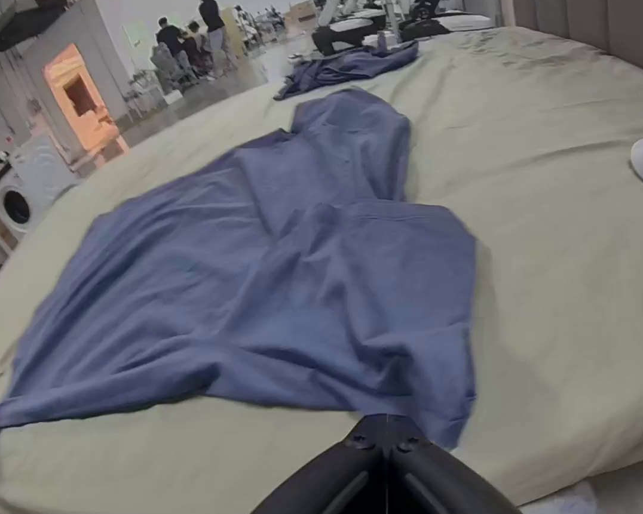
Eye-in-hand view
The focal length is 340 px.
What is the distance between the camera and the point at (211,433)?
20.3 cm
How far is the point at (507,3) beyond the point at (200,369) as seen from the camera?
208.1 cm
Tell me: the point at (497,130) or the point at (538,236), which is nearer the camera?
the point at (538,236)
what is the distance from camera to the point at (265,153) minus the distance to the point at (523,200)
21.7 cm
I want to know how far the point at (497,130) is from the point at (507,3).
331.4 cm
Work out how far the point at (211,433) is from the point at (538,236).
28.2 cm
Report the point-to-point distance between the point at (200,369) and the point at (265,153).
34.1 cm
